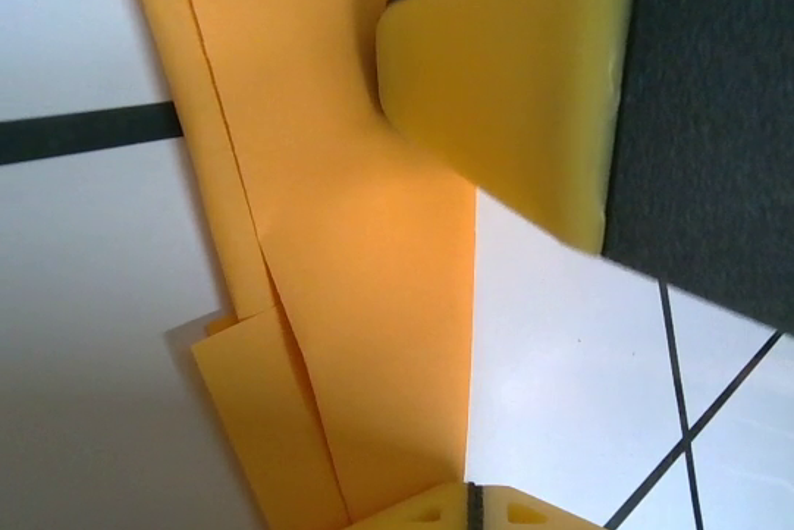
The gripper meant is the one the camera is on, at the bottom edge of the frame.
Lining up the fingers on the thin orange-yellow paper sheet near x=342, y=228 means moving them 19 millimetres to the left and 46 millimetres up.
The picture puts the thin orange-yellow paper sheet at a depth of 81 millimetres.
